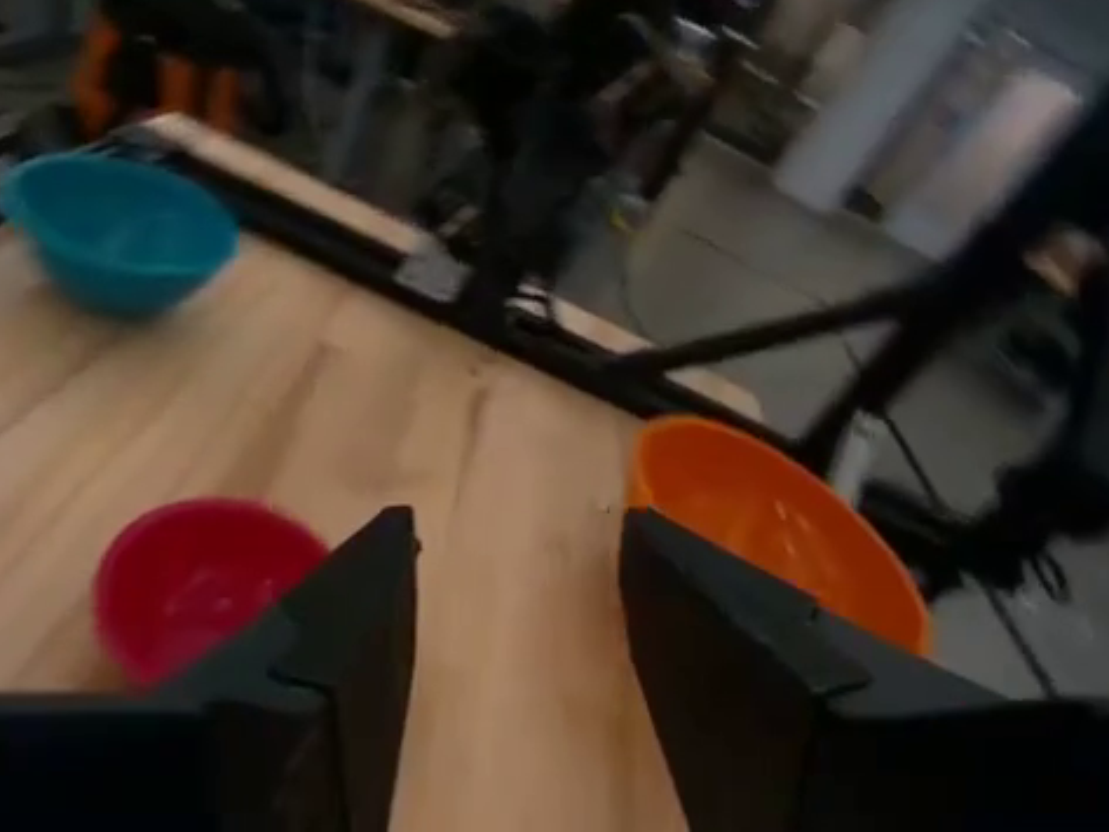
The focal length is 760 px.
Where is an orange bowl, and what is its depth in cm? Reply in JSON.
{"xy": [711, 476], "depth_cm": 58.7}
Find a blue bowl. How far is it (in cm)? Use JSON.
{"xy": [127, 230], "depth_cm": 58.6}
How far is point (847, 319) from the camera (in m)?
0.68
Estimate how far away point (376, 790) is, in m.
0.08
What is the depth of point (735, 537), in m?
0.58
